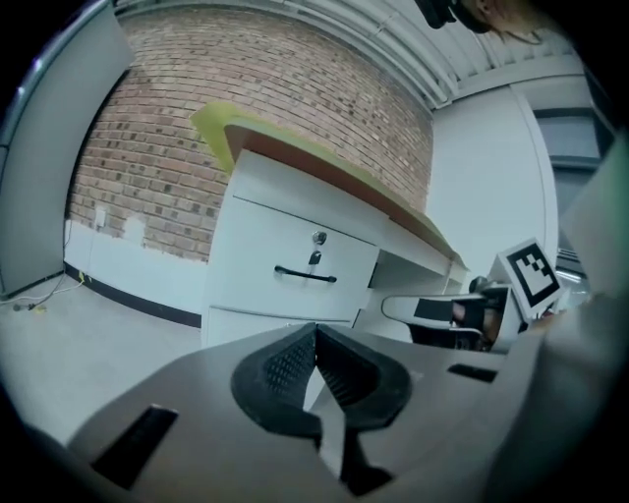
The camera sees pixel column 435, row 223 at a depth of 112.6 cm.
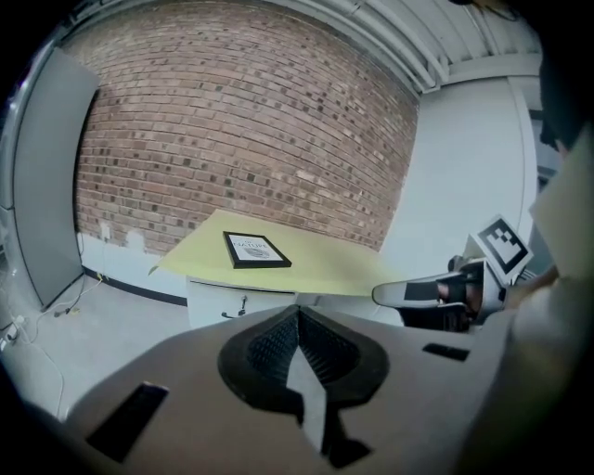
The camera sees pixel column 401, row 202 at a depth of 116.6 cm.
